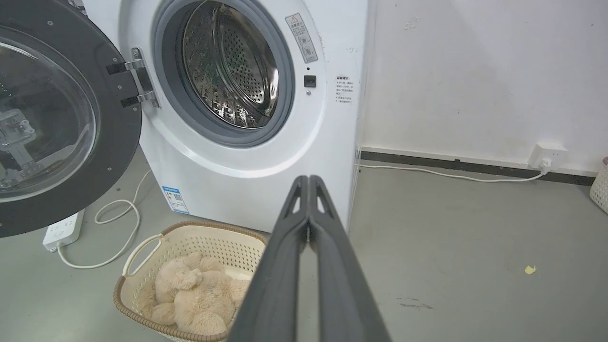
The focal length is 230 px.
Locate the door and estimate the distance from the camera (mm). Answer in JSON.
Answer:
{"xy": [52, 118], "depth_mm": 416}

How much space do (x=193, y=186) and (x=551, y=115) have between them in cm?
122.5

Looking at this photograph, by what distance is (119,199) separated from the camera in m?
0.935

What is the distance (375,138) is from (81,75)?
3.102 feet

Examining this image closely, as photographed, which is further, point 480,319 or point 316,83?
point 480,319

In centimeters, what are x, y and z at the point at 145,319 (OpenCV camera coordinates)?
(-28.5, 27.5, 40.9)

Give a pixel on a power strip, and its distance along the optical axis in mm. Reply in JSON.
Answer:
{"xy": [61, 230], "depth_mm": 761}

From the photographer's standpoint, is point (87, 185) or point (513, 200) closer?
point (87, 185)

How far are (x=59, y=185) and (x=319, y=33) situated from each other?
59.6 cm

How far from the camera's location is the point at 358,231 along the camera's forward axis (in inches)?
29.59

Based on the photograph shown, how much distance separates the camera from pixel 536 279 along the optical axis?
57.6cm

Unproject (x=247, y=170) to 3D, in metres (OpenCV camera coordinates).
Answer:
(-0.144, 0.004, 0.612)

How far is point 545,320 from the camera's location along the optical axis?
494mm

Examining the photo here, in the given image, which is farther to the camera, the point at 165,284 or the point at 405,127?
the point at 405,127

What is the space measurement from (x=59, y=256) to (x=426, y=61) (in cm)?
137.4

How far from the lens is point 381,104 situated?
92.8 centimetres

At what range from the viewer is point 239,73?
821mm

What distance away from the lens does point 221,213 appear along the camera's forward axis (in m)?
0.731

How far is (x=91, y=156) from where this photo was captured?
49.1 centimetres
